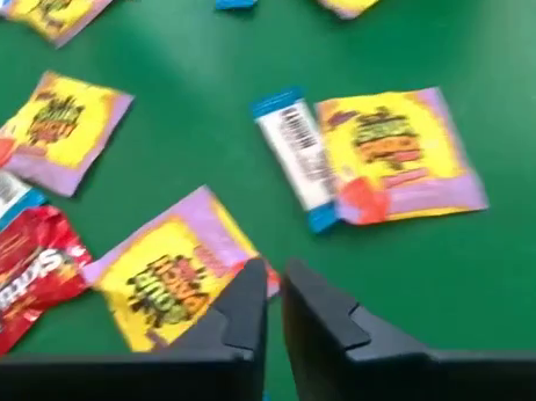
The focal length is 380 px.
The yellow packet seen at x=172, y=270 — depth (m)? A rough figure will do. 0.20
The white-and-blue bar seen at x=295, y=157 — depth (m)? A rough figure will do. 0.22
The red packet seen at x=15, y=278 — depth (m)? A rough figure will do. 0.21
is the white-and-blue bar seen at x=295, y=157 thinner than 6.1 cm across Yep.
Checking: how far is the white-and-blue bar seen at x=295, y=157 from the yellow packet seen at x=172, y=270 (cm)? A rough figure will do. 9
